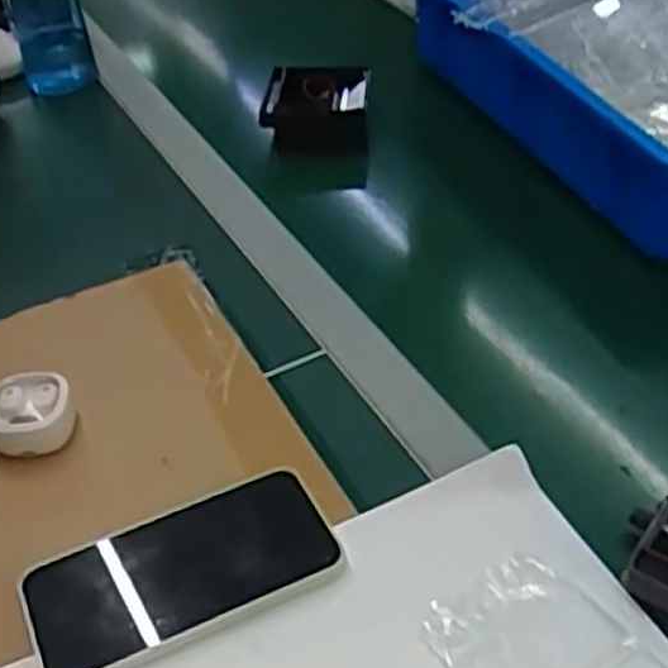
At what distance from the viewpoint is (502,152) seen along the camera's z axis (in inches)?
37.32

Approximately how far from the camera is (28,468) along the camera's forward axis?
557 mm

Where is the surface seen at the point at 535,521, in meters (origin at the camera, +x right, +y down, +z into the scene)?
(0.108, 0.101, 0.497)

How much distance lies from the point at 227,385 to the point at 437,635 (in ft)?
0.734

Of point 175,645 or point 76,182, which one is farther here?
point 76,182

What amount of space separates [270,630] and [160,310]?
0.277m

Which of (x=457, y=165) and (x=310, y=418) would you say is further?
(x=457, y=165)

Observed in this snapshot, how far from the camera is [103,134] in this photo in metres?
0.936

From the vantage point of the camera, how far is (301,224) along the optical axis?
0.866 m

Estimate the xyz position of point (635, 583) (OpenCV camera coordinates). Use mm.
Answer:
(149, 124, 461)

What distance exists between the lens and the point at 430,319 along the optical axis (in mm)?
1202

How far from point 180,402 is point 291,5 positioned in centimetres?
87.9

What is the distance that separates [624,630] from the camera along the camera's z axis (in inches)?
17.74

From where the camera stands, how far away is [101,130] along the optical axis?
3.076 ft

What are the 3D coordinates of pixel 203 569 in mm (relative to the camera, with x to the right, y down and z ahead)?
(-69, 123, 481)

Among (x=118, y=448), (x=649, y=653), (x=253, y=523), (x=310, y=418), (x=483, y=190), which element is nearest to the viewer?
(x=649, y=653)

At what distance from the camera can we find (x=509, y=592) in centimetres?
46.8

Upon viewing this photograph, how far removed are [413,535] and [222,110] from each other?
46.07 inches

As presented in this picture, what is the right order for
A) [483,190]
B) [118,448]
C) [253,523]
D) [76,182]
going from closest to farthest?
[253,523] < [118,448] < [76,182] < [483,190]

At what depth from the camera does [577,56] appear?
0.749m

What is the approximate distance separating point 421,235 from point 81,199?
481mm

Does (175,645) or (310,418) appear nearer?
(175,645)

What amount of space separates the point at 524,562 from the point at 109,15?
1103mm
